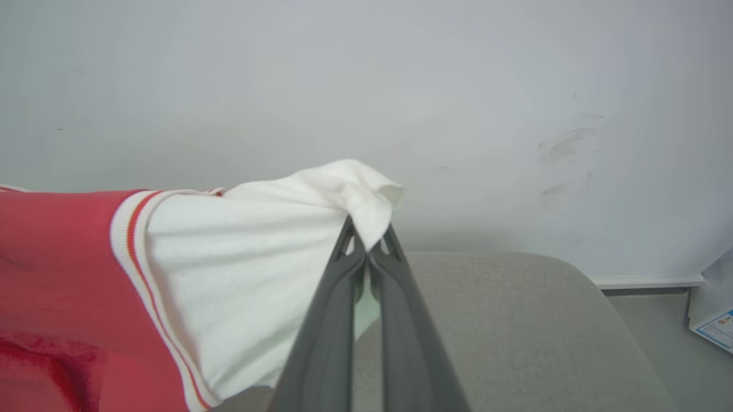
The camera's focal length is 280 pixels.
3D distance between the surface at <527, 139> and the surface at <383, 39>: 26.4 centimeters
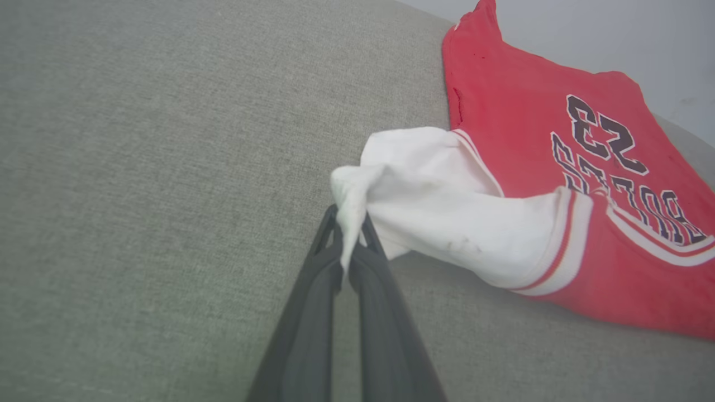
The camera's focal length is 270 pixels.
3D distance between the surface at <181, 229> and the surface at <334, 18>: 24.2 centimeters
